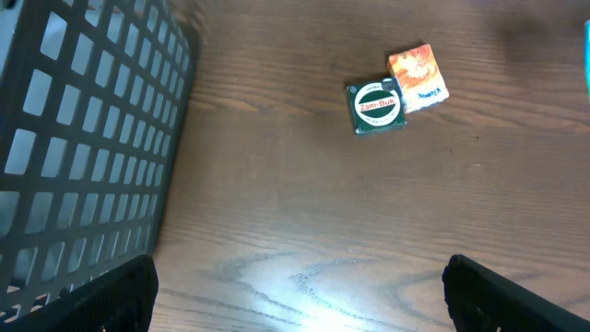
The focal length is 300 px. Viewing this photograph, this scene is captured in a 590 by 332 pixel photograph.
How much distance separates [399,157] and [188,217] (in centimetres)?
28.7

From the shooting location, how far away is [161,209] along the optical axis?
15.66 inches

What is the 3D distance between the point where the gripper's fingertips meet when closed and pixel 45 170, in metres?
0.18

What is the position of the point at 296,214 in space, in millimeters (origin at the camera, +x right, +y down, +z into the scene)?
(-2, 61, 386)

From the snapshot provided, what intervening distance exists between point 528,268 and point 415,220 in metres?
0.14

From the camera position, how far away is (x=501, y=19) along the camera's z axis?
15.73 inches

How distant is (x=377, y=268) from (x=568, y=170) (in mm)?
269

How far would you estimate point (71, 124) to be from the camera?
19.7 centimetres

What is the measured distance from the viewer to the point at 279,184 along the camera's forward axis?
392 mm

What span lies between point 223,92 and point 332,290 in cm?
29.7

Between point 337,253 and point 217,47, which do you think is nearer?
point 337,253

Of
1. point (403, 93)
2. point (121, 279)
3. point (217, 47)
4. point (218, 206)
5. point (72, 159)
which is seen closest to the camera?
point (121, 279)

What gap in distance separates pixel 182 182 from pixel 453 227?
13.91 inches

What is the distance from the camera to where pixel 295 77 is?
40.9 cm

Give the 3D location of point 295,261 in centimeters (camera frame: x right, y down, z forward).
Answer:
(-0.3, 12.0, 38.0)

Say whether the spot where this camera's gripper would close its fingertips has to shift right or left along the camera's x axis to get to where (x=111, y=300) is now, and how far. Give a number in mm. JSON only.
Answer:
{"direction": "left", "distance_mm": 48}

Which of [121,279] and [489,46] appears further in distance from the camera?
[489,46]

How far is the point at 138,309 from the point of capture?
8.9 cm

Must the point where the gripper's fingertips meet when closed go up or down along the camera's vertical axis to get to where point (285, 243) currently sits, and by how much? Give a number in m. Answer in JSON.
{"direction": "down", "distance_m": 0.064}

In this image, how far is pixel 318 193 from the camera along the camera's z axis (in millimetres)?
388

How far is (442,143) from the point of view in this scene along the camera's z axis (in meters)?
0.39

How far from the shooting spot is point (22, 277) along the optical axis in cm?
17.9

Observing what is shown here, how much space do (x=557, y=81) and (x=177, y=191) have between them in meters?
0.52

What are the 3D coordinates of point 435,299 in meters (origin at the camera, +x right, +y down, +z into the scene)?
(0.169, 0.162, 0.363)

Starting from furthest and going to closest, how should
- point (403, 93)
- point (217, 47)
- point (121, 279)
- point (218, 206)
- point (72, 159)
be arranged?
point (217, 47), point (218, 206), point (403, 93), point (72, 159), point (121, 279)

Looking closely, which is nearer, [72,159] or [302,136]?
[72,159]

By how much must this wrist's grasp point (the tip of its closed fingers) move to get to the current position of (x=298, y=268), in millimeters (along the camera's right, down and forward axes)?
(2, 95, 283)
